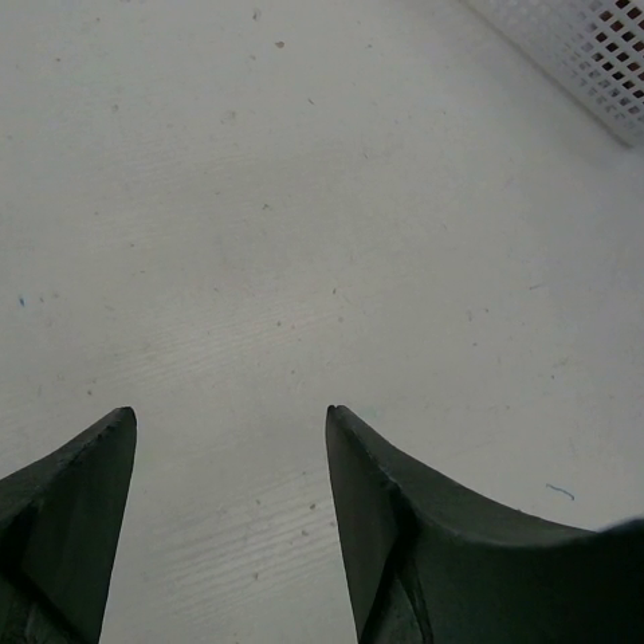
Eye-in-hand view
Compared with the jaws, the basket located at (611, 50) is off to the right.
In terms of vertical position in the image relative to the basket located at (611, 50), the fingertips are further down.
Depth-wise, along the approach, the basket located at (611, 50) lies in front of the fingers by 31 centimeters.
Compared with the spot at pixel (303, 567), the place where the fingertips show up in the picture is higher.
